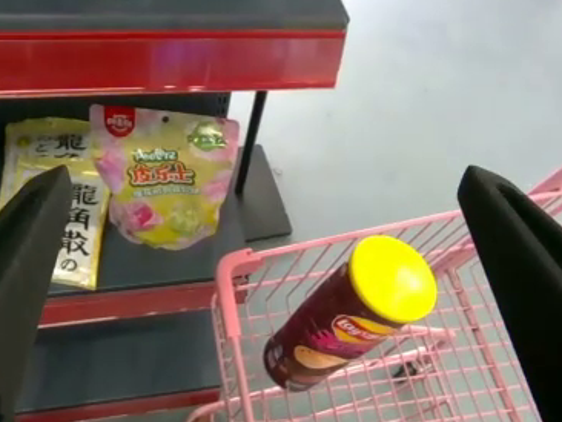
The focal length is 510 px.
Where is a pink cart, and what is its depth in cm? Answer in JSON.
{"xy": [421, 390], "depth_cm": 111.9}
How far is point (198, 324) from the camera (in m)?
1.031
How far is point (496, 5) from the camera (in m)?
2.144
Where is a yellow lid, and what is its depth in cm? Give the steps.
Location: (390, 275)
Edge pixels: (358, 245), (426, 313)
Size in the image = sqrt((426 - 358)^2 + (313 - 245)^2) = 96 px
Actual size: about 6.7 cm
Distance = focal length * actual size / size in the image = 510 * 6.7 / 96 = 35.6 cm
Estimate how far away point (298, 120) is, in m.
1.596
